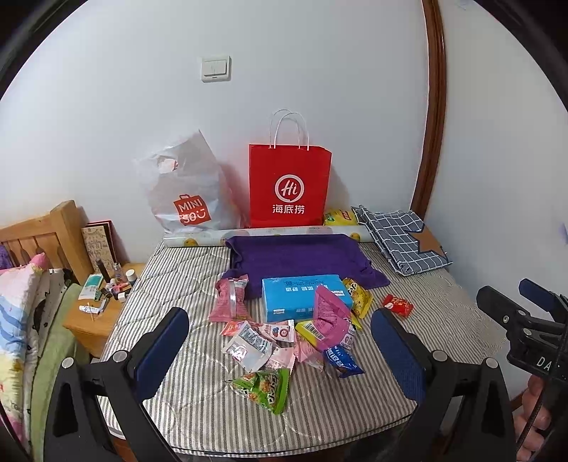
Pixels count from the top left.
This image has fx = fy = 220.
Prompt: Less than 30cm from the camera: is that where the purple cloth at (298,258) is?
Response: No.

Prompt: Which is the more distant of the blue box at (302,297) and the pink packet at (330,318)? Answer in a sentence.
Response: From the camera's viewpoint, the farther of the blue box at (302,297) and the pink packet at (330,318) is the blue box.

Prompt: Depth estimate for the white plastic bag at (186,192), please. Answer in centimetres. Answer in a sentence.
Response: The camera is separated from the white plastic bag at (186,192) by 52.8cm.

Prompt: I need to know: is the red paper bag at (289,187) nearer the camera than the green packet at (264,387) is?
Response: No.

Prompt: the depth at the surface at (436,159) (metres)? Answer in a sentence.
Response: The estimated depth of the surface at (436,159) from the camera is 0.646m.

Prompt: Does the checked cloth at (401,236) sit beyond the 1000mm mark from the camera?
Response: No.

